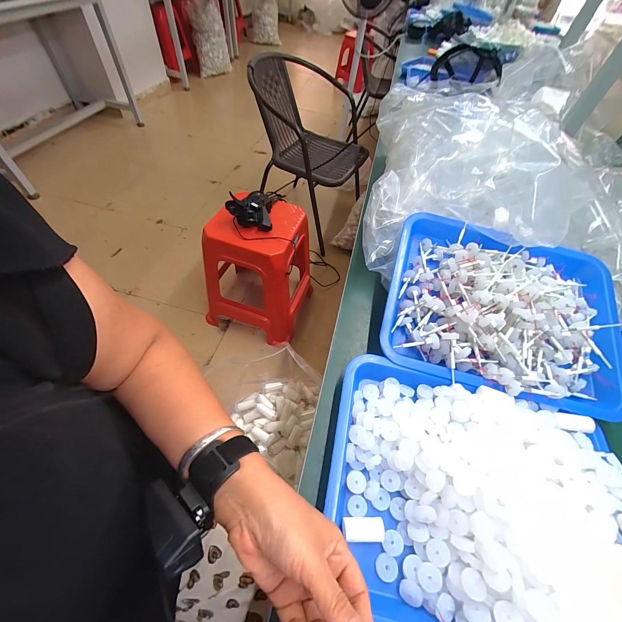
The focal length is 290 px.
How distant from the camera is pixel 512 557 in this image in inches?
10.04

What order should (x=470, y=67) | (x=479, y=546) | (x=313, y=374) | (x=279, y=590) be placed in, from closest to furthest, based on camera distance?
1. (x=279, y=590)
2. (x=479, y=546)
3. (x=313, y=374)
4. (x=470, y=67)

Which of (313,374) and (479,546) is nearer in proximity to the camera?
(479,546)

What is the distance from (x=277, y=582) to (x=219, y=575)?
16.5 centimetres

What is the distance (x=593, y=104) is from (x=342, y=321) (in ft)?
2.63

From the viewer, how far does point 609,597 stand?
25.1 cm

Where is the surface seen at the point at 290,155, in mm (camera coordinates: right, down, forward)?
(-111, -832, 1527)

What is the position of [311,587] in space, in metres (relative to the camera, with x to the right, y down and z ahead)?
(0.000, 0.195, 0.202)

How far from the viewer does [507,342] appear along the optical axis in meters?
0.37

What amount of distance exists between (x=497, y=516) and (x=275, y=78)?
1660 millimetres

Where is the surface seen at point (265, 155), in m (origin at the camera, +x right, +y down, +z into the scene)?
(-0.374, -1.270, 2.343)

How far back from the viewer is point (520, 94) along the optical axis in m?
0.83

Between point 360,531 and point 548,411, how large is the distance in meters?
0.28

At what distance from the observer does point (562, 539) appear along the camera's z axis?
274 mm

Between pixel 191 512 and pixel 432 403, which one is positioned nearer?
pixel 191 512

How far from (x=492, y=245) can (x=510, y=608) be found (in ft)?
1.44

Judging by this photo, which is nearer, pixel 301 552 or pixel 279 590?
pixel 301 552

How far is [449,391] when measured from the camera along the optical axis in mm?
370

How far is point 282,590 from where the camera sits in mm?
230

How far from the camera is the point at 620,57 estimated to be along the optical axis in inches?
23.99

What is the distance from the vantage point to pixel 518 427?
1.115 ft

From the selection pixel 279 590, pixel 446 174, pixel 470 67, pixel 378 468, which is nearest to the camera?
pixel 279 590

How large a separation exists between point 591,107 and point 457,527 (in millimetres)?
936
